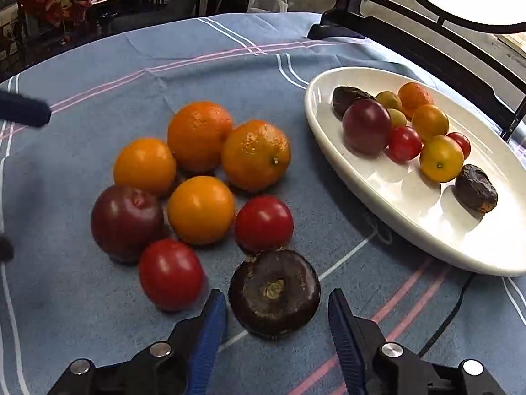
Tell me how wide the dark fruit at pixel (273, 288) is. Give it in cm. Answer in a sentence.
I'd put it at 4.1 cm.
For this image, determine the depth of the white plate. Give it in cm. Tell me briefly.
Roughly 17.9 cm from the viewpoint.
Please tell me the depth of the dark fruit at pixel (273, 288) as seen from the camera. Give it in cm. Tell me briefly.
Around 12.3 cm.
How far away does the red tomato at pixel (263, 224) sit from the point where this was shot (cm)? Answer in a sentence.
It's 13.9 cm away.
